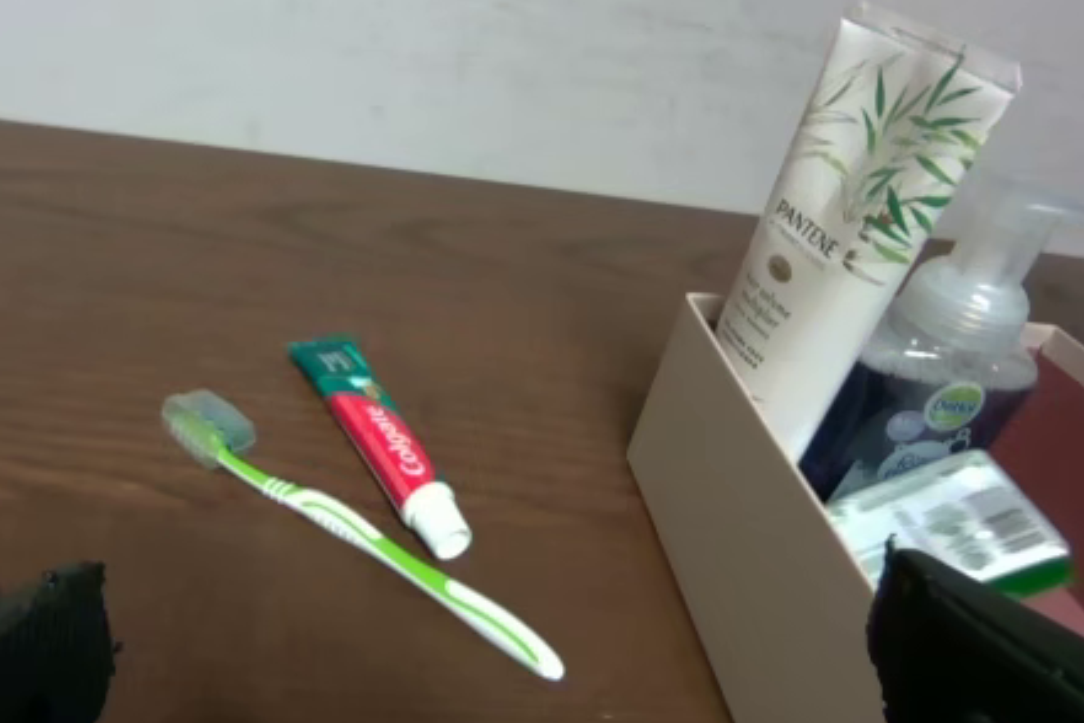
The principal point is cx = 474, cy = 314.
> Estimate the camera-relative 3D coordinates of the bottle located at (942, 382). Units: cm. Axes: x forward, y left, z up.
(29.9, -17.6, -2.6)
> Write the position of the tube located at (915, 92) relative to the camera as x, y, z, in cm, using the axes x forward, y left, z up.
(23.8, -13.2, 6.7)
> Find the toothpaste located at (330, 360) in the camera frame (x forward, y left, z up) and report its coordinates in cm.
(37.9, 6.9, -2.2)
